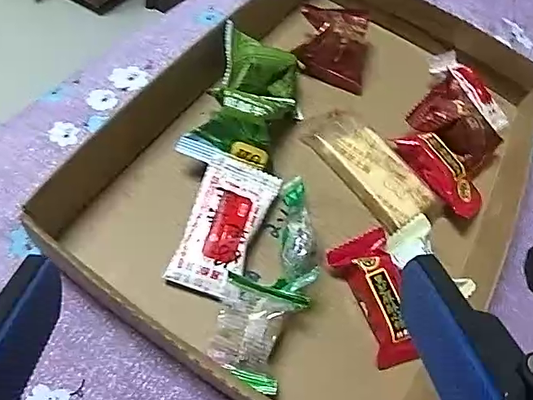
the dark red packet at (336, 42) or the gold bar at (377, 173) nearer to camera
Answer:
gold bar
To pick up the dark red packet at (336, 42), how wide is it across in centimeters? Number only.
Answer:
4.5
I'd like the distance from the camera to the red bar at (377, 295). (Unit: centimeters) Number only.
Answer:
22.3
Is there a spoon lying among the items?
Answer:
No, there isn't a spoon.
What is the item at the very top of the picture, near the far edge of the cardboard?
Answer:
It's a small, shiny dark red wrapped packet.
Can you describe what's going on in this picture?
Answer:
A shallow cardboard box holding an assortment of small wrapped snacks and sweets sits on a purple cloth with a flower pattern. The wrappers come in green, red, gold, white and clear plastic. Dark blue and black gripper jaws reach in from the bottom corners, with the right one over the box.
